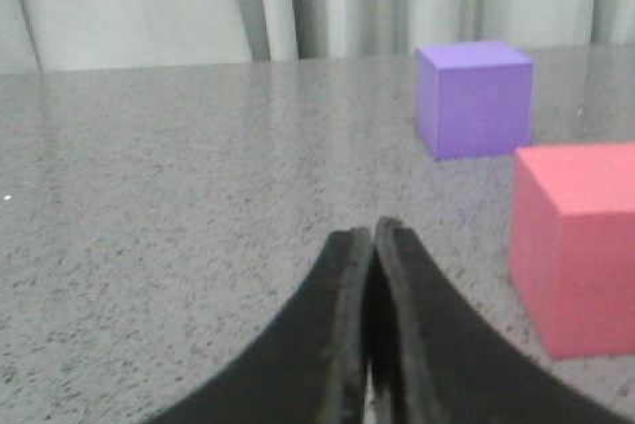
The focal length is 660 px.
Query: With x counting up from the image's left edge, would assigning the pink-red cube at (618, 236)'s x to the purple cube at (474, 85) by mistake give an x that is too large or too small?
Result: Too large
Query: In a y-up frame laid over the photo, is the y component of the offset vector from the purple cube at (474, 85) toward the pink-red cube at (618, 236) positive or negative?
Result: Negative
Query: To widen the gap between the purple cube at (474, 85) and the pink-red cube at (618, 236), which way in the picture should the purple cube at (474, 85) be slid, left or right?
Result: Left
Query: If this picture were rotated 90 degrees clockwise, which of the purple cube at (474, 85) or the pink-red cube at (618, 236) would be further left?
Result: The pink-red cube
Query: If an ultrasonic sensor beside the lens pinged both, which echo would return last: the purple cube at (474, 85) or the pink-red cube at (618, 236)?
Result: The purple cube
